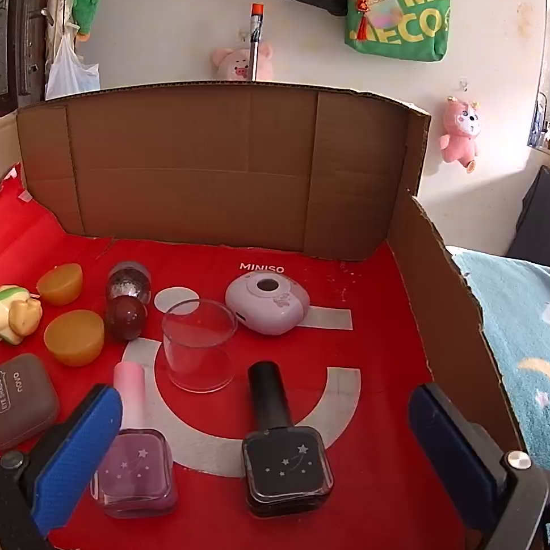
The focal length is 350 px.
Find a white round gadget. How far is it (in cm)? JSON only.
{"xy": [267, 302], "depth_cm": 20.5}
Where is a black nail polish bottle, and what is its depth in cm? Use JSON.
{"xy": [282, 451], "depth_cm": 12.8}
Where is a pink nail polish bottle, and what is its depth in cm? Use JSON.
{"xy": [135, 451], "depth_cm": 12.2}
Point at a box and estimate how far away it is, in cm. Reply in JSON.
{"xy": [218, 171], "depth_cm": 25.7}
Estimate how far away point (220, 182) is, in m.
0.262
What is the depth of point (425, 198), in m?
1.138
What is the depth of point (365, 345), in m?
0.208
